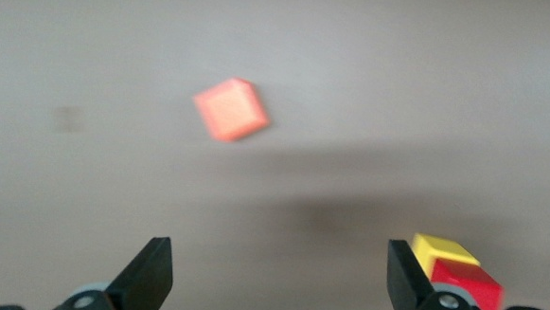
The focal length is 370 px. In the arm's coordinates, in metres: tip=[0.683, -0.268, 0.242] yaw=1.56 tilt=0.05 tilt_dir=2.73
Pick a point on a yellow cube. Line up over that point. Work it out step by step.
Yellow cube: pixel (430, 248)
Going straight down, the gripper lands at: (290, 154)
Gap right in the picture ≈ 0.148 m
Gap up in the picture ≈ -0.097 m
Picture right, in the arm's axes = (cos(yaw), sin(yaw)) = (cos(1.56), sin(1.56)) = (0.011, 1.000)
Picture up, in the arm's axes = (-sin(yaw), cos(yaw)) = (-1.000, 0.011)
Move = gap right × picture right + gap up × picture up = 0.148 × (0.011, 1.000) + (-0.097) × (-1.000, 0.011) = (0.099, 0.147) m
Target = tip + move = (0.683, -0.268) + (0.099, 0.147) = (0.782, -0.121) m
Length of the move = √(0.099² + 0.147²) = 0.177 m
Lined up already (within 0.02 m)? 0.177 ≥ 0.02, so no
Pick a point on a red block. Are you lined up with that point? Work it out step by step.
Red block: pixel (468, 277)
Going straight down, the gripper lands at: (290, 154)
Gap right in the picture ≈ 0.170 m
Gap up in the picture ≈ -0.109 m
Picture right, in the arm's axes = (cos(yaw), sin(yaw)) = (cos(1.56), sin(1.56)) = (0.011, 1.000)
Picture up, in the arm's axes = (-sin(yaw), cos(yaw)) = (-1.000, 0.011)
Move = gap right × picture right + gap up × picture up = 0.170 × (0.011, 1.000) + (-0.109) × (-1.000, 0.011) = (0.111, 0.169) m
Target = tip + move = (0.683, -0.268) + (0.111, 0.169) = (0.794, -0.099) m
Length of the move = √(0.111² + 0.169²) = 0.202 m
Lined up (within 0.02 m)? 0.202 ≥ 0.02, so no
